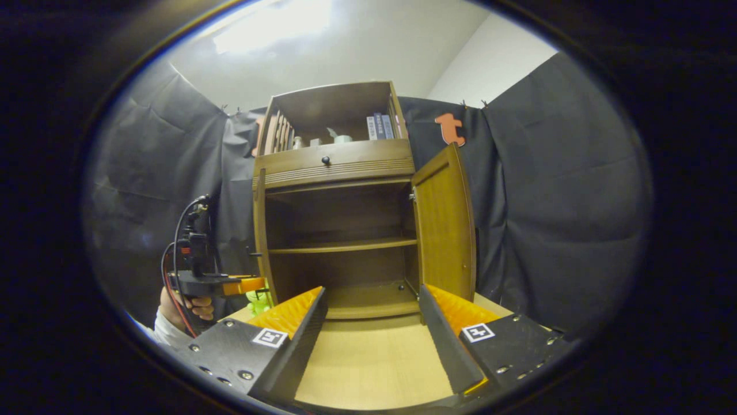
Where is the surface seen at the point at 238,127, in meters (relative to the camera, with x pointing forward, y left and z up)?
(0.820, 0.823, 0.601)

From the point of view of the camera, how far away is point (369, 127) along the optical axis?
2.626 feet

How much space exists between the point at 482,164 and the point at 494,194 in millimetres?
228

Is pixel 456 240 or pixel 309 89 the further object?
pixel 309 89

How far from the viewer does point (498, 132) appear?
942 millimetres

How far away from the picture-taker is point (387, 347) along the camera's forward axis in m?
0.43

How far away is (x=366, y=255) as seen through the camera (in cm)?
93.5

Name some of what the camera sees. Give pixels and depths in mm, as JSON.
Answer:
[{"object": "cabinet", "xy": [339, 168], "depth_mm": 557}]

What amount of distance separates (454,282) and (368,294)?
1.848 feet

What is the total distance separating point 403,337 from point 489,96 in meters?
1.95

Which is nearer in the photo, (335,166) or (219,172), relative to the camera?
(335,166)

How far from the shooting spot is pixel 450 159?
32.8 cm

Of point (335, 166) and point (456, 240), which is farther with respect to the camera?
point (335, 166)

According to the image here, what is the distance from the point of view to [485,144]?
39.20 inches

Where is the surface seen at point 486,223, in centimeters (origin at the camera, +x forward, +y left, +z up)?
(93.4, -69.5, -7.6)

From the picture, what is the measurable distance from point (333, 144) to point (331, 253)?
0.62 m

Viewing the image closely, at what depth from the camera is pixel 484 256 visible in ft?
3.00

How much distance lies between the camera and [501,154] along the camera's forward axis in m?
0.95
